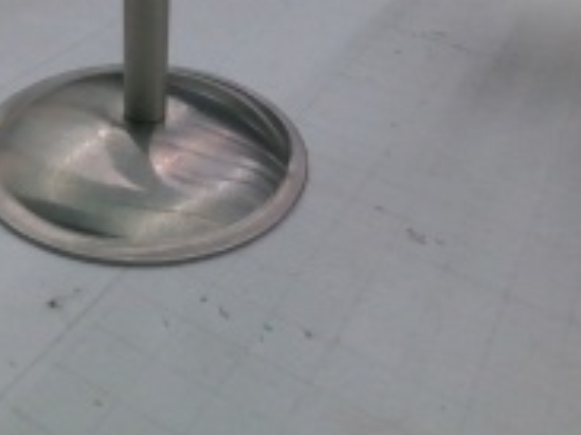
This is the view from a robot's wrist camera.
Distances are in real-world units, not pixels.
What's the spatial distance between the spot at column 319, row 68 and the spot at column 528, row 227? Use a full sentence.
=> A string stretched from the spot at column 319, row 68 to the spot at column 528, row 227 would measure 15.0 cm.
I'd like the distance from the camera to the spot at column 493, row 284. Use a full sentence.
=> Measured from the camera, the spot at column 493, row 284 is 27.7 cm away.
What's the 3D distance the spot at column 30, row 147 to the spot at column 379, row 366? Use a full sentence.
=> Going straight from the spot at column 30, row 147 to the spot at column 379, row 366 covers 17.5 cm.
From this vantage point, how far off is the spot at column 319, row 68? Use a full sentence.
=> The estimated depth of the spot at column 319, row 68 from the camera is 39.3 cm.
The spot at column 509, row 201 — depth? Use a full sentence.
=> The distance between the lens and the spot at column 509, row 201 is 32.1 cm.
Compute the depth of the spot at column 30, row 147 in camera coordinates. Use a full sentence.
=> The distance between the camera and the spot at column 30, row 147 comes out to 29.4 cm.
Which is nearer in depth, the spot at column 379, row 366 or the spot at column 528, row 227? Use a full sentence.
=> Comparing the spot at column 379, row 366 and the spot at column 528, row 227, the smaller distance from the camera belongs to the spot at column 379, row 366.
